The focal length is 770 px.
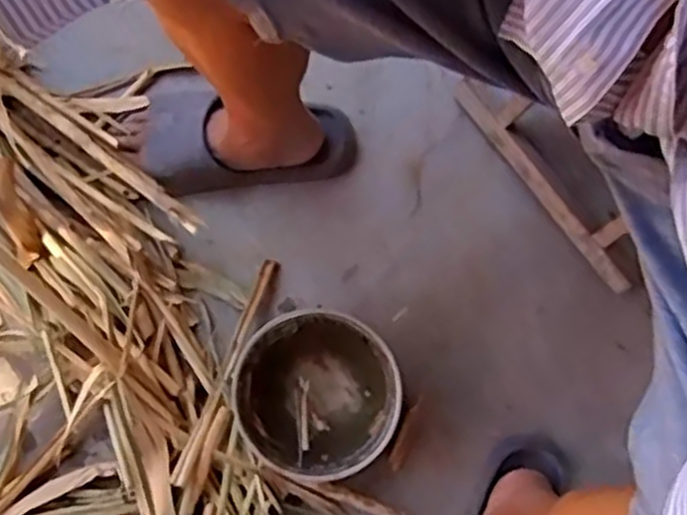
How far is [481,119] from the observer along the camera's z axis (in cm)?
86.3

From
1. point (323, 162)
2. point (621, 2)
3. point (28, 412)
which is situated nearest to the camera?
point (621, 2)

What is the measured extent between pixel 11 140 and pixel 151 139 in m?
0.142

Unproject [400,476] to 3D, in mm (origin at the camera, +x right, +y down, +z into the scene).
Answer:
(59, 229, 802)

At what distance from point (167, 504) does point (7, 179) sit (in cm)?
35.0

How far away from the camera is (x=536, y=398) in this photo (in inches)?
32.35

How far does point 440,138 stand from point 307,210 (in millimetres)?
174

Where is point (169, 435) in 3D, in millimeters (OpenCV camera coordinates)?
(-173, 178, 755)

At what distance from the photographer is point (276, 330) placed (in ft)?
2.546

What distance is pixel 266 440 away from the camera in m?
0.770

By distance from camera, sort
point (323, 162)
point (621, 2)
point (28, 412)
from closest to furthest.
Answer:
point (621, 2)
point (28, 412)
point (323, 162)

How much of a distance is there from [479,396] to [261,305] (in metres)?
0.249

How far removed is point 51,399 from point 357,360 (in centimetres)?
31.8

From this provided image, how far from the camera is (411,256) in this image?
847 mm

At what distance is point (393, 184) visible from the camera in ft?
2.858

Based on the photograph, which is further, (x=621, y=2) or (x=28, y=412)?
(x=28, y=412)

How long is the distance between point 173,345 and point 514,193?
40.5cm

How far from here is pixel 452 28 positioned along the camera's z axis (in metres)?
0.493

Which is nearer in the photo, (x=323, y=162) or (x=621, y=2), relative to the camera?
(x=621, y=2)

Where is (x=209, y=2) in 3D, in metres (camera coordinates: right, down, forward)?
(-0.081, -0.154, 0.460)

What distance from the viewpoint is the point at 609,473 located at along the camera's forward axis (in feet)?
2.571

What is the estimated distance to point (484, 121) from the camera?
0.862 metres

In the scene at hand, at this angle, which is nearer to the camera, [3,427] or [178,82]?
[3,427]
